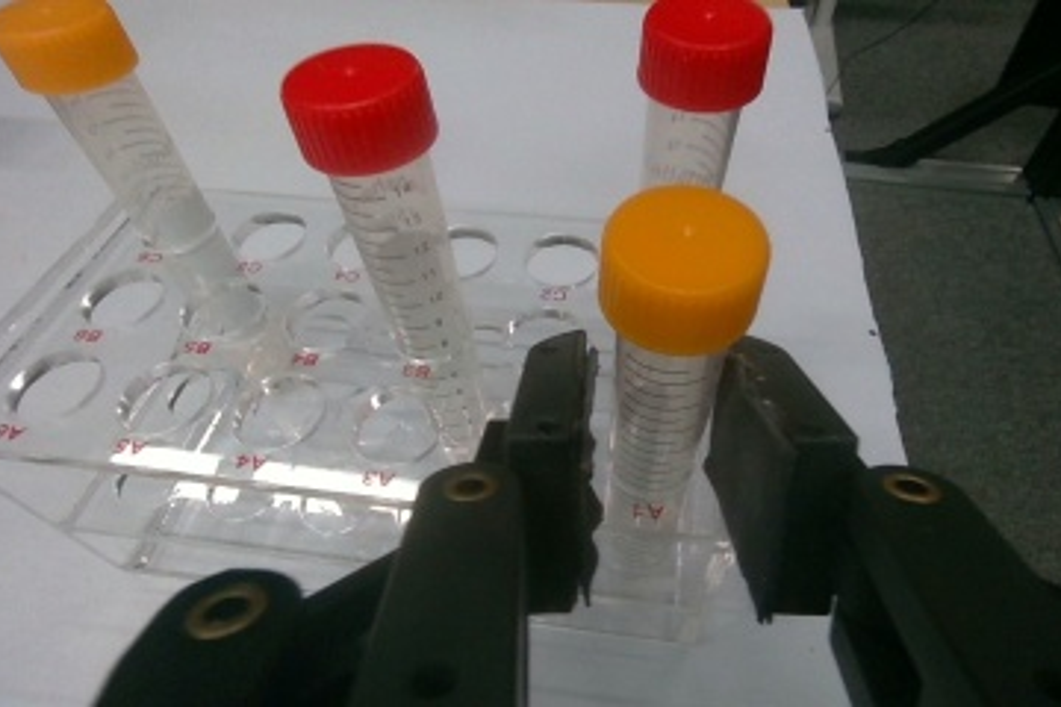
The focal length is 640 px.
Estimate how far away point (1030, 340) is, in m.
1.013
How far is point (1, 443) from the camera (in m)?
0.121
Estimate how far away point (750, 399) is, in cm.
8.2
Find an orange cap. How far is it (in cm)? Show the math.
Position in the image: (688, 248)
Opposite edges: (683, 187), (683, 354)
Size in the image = 354 - 187 = 167 px
Real size: about 1.8 cm
Depth = focal length * real size / size in the image = 640 * 1.8 / 167 = 6.9 cm
